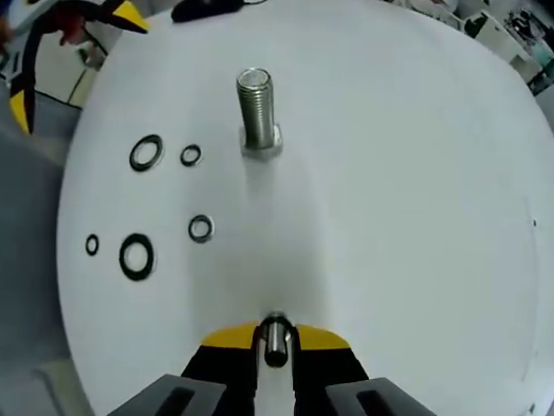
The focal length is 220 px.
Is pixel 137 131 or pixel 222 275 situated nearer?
pixel 222 275

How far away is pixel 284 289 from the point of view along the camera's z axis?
0.443 feet

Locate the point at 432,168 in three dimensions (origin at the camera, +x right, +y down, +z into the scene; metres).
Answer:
(0.137, -0.038, 0.161)

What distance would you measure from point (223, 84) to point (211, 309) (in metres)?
0.190

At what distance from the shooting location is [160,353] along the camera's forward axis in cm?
12.0

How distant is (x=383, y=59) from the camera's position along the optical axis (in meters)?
0.201

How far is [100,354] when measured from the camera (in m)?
0.115

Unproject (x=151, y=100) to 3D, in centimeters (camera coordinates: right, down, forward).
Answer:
(-12.2, -11.2, 18.1)

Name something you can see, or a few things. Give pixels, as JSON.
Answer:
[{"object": "small bolt", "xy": [275, 343]}]

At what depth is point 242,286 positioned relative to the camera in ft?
0.444

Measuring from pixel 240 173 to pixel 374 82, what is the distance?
0.547 feet

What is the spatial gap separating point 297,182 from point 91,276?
18.6cm

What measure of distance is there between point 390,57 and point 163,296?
339mm

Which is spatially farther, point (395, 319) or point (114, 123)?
point (114, 123)

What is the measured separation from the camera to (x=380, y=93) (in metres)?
0.183

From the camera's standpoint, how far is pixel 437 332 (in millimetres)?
123

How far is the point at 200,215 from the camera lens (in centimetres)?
14.8

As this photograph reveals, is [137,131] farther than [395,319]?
Yes
